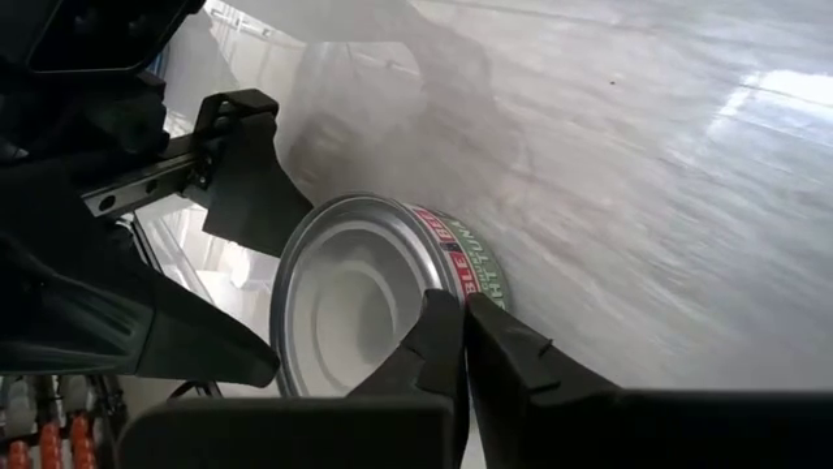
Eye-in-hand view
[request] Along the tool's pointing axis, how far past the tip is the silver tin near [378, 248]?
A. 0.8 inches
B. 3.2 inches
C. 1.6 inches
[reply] A.
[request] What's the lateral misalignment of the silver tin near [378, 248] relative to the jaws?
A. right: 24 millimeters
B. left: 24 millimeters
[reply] B.
